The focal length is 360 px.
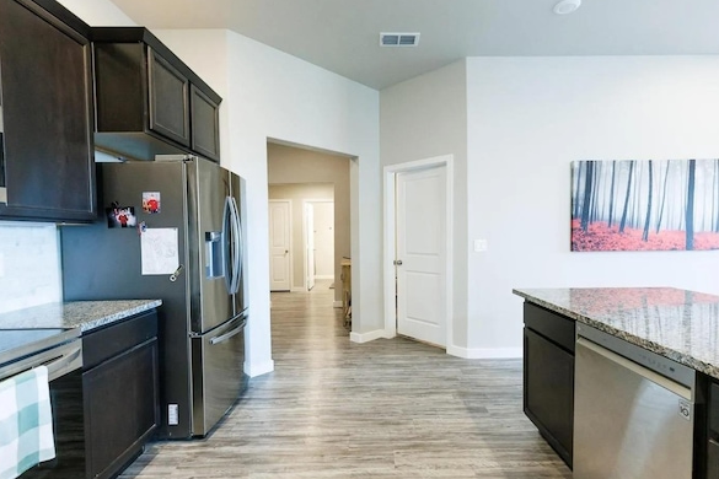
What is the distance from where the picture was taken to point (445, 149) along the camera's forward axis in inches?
154

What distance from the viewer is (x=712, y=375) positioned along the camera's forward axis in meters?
0.99

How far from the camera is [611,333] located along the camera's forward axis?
143 centimetres

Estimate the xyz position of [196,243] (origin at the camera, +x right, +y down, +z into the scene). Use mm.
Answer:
(-1017, 30, 2264)

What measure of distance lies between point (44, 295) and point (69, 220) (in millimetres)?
529

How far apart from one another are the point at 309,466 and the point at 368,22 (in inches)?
132

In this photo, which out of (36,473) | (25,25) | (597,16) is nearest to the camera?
(36,473)

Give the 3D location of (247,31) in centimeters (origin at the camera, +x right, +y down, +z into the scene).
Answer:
(-99, -185, 325)

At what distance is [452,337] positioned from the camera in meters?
3.84

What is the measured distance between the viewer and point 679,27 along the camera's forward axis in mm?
3094

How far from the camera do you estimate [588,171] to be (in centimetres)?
359

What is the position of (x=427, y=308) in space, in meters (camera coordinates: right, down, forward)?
(0.83, 0.84, 4.25)

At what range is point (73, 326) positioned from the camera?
1.60 metres

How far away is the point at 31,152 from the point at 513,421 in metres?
3.18

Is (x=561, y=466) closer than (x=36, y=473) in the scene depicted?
No

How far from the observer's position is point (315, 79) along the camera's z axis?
3952mm

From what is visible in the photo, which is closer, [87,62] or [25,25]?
[25,25]

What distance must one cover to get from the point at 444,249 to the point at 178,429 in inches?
116

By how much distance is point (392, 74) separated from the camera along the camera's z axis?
410cm

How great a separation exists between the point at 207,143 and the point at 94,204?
44.1 inches

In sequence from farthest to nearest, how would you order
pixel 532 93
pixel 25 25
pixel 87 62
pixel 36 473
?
1. pixel 532 93
2. pixel 87 62
3. pixel 25 25
4. pixel 36 473

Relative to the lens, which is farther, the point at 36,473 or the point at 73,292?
the point at 73,292

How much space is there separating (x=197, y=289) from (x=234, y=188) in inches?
34.3
